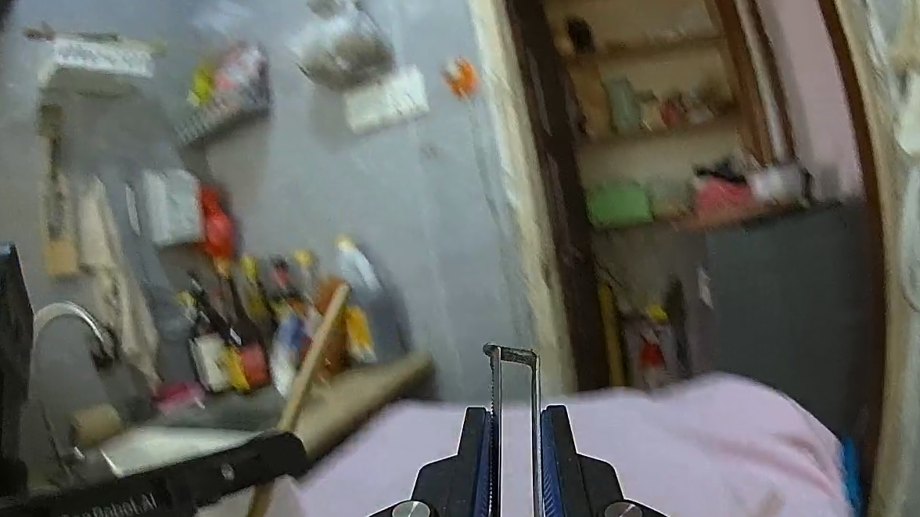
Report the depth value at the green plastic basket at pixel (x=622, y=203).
Roughly 76.5 inches
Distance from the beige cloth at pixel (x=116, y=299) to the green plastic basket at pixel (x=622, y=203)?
Roughly 70.5 inches
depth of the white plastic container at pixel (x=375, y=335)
Roughly 33.9 inches
